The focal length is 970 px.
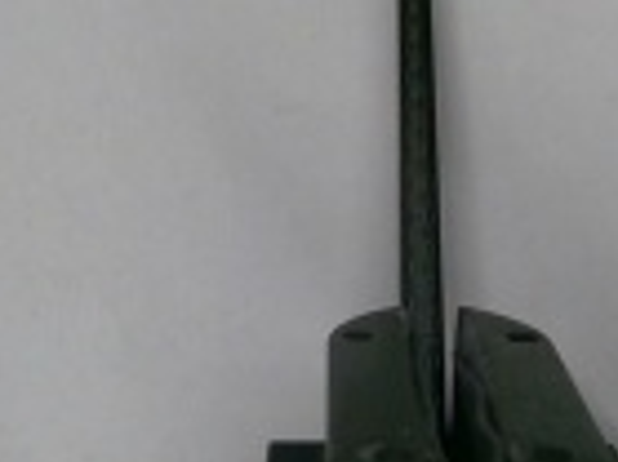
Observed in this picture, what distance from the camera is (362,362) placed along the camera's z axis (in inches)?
3.57

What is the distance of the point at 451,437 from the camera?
92mm

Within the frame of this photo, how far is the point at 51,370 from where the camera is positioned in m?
0.124

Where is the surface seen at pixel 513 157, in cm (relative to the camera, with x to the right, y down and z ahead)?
(2.8, -1.0, 13.4)

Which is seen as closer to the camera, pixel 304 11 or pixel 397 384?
pixel 397 384

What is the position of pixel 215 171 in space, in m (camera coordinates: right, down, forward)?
(-0.013, -0.008, 0.137)

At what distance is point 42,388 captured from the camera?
12.3cm

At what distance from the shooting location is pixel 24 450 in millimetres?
120

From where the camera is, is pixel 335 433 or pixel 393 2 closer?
pixel 335 433

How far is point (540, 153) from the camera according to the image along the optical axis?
13.4cm

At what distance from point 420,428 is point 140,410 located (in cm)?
5.2

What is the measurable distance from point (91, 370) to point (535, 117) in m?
0.070

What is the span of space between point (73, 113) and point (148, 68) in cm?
1.3

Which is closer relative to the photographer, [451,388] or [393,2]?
[451,388]

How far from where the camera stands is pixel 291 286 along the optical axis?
0.418 ft

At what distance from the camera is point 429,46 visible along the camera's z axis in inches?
5.66

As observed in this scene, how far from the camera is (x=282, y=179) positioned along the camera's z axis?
0.135 metres

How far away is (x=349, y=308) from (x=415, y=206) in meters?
0.017

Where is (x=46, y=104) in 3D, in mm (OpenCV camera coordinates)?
(-38, -18, 145)

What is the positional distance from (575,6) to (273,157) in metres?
0.051
